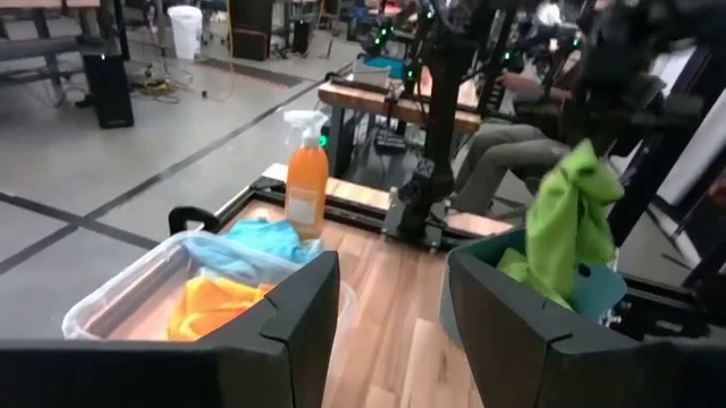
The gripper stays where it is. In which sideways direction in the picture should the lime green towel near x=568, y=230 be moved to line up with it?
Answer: left
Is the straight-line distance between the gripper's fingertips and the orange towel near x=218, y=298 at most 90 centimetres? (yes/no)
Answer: yes
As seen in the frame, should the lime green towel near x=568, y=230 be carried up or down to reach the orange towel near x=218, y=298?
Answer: down
